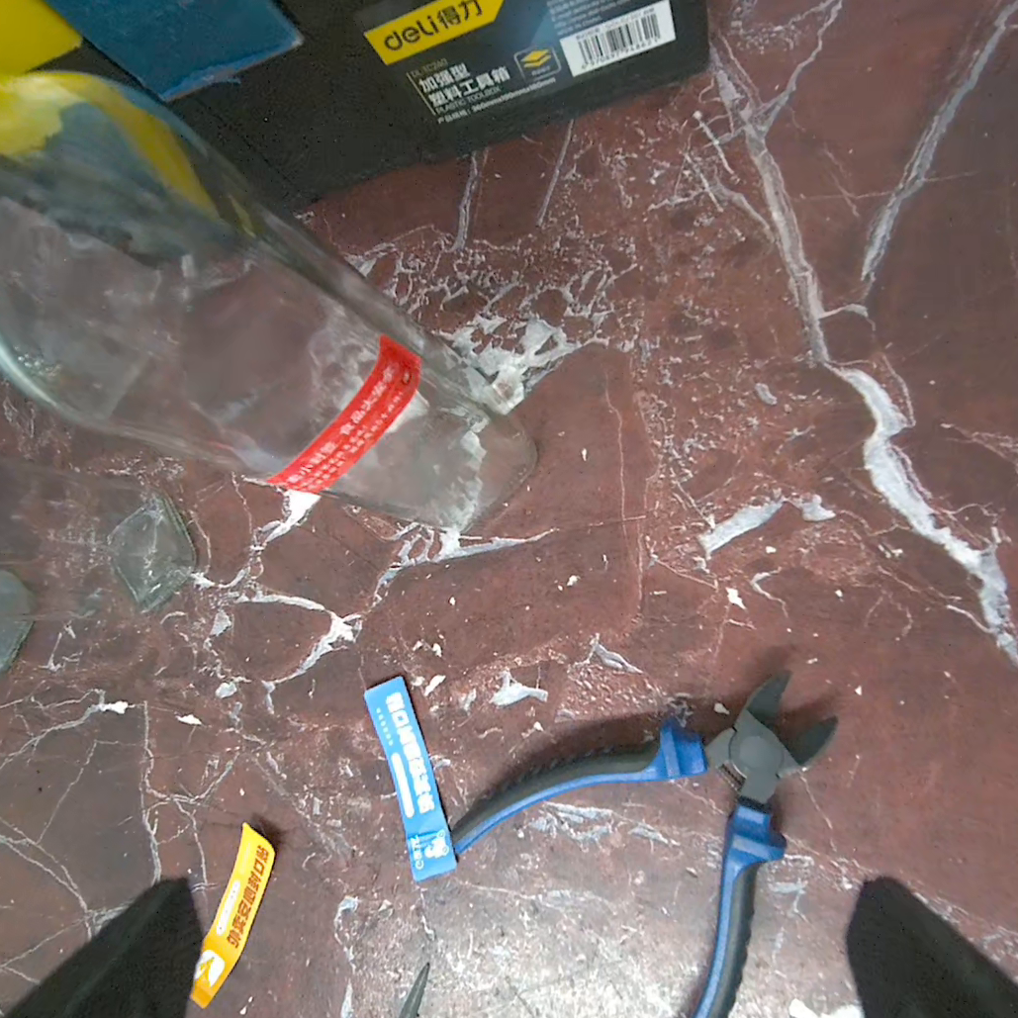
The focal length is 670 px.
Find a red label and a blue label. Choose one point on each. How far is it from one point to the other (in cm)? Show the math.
Red label: at (353, 432), depth ≈ 17.6 cm
Blue label: at (387, 700), depth ≈ 30.6 cm
Difference across the image ≈ 9.7 cm
Depth difference = 30.6 − 17.6 = 13.0 cm
Distance = √(difference across the image² + depth difference²) = √(9.7² + 13.0²) = 16.2 cm
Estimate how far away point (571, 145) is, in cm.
30.6
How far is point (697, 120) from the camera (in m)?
0.287
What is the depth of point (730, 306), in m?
0.274
